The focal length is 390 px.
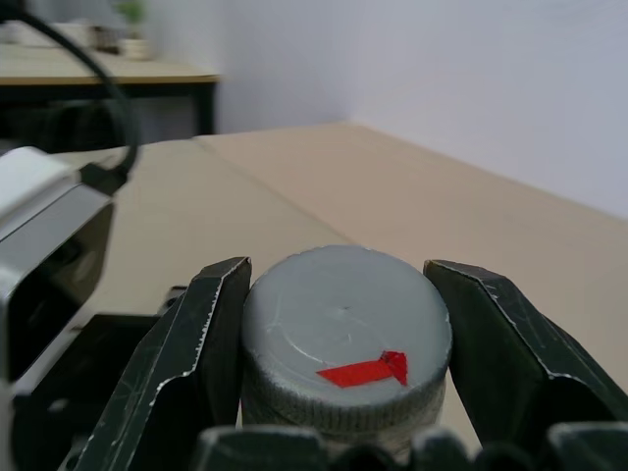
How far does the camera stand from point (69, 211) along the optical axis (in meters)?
0.105

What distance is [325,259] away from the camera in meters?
0.095

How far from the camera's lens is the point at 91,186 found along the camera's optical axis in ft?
0.383

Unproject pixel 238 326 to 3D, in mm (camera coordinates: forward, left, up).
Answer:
(82, 15, -19)

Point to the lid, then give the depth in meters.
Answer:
(345,328), 0.078 meters

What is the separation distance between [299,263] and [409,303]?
27mm

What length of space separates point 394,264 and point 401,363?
0.094ft

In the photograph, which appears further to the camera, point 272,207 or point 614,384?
point 272,207

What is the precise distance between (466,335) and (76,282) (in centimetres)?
11.3

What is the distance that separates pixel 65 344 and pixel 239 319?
0.082 m

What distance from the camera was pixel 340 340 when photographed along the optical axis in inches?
2.97

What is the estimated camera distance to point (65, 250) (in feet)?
0.337

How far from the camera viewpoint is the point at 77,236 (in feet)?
0.344

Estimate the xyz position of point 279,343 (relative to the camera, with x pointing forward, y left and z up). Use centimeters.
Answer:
(7.6, 0.6, -2.1)

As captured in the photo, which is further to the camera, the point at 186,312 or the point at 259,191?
the point at 259,191

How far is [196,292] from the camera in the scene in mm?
73

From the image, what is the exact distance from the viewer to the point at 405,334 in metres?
0.077
